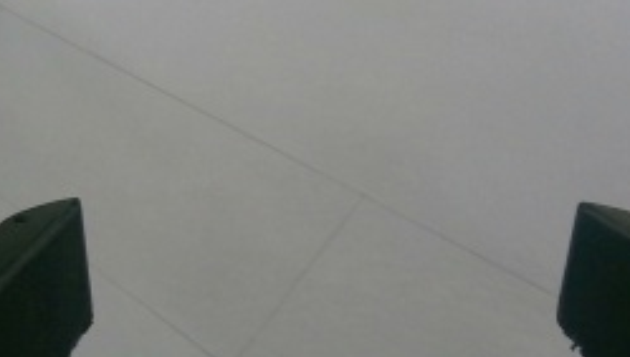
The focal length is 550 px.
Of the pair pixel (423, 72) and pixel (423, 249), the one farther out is pixel (423, 72).
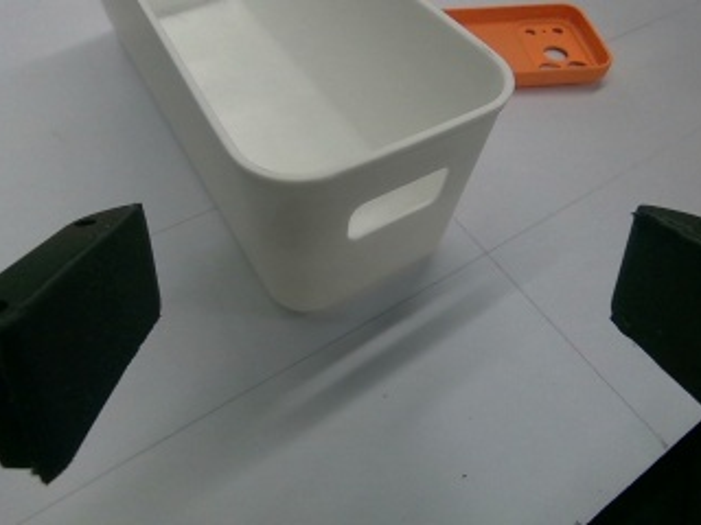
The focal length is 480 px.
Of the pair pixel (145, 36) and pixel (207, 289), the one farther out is pixel (207, 289).
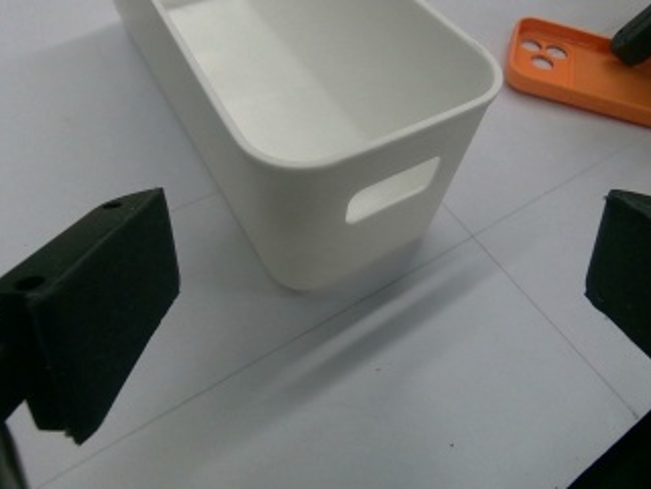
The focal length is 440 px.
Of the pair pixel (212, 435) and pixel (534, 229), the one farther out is pixel (534, 229).
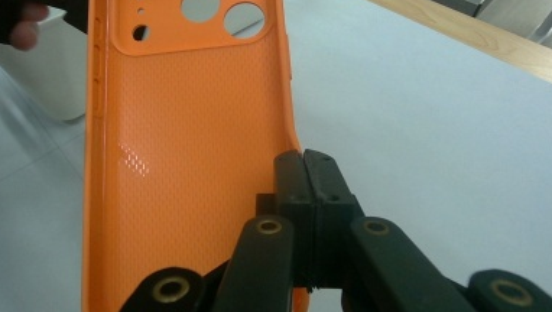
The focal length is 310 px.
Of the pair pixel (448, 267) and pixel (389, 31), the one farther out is pixel (389, 31).
